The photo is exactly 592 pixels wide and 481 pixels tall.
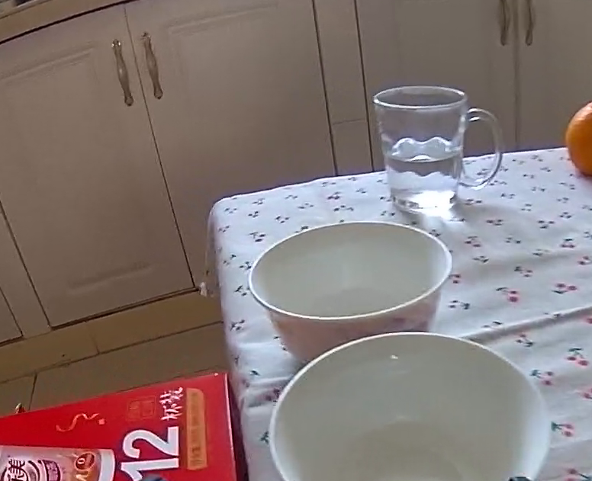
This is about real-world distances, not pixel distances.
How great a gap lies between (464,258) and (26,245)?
1071mm

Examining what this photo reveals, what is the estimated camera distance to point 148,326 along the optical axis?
4.364 feet

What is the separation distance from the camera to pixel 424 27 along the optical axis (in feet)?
3.813

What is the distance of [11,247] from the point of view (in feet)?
3.869

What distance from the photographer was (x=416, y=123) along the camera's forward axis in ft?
1.458

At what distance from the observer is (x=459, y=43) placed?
1188 mm

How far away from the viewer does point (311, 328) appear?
0.886 ft

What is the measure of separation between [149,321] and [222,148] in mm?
451

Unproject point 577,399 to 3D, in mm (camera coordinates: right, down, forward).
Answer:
(149, 80, 264)

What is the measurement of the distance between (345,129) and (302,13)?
27.8cm

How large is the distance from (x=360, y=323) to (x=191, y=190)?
1004 millimetres

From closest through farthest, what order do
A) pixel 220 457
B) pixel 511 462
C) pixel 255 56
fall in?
pixel 511 462, pixel 220 457, pixel 255 56

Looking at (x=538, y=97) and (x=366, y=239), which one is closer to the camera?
(x=366, y=239)

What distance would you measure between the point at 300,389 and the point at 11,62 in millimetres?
1073

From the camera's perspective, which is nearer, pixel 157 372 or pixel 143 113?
pixel 143 113

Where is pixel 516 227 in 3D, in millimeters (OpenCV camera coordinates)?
(179, -15, 442)

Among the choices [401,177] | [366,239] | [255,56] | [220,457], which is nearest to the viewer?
[220,457]

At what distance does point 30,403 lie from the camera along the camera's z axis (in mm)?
1219

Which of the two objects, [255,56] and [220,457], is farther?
[255,56]

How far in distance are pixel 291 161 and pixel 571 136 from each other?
0.775 metres

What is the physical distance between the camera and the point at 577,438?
0.786 feet

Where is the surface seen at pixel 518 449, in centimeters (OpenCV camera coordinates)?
(8.8, 8.1, 20.1)

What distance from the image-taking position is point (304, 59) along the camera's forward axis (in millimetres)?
1150
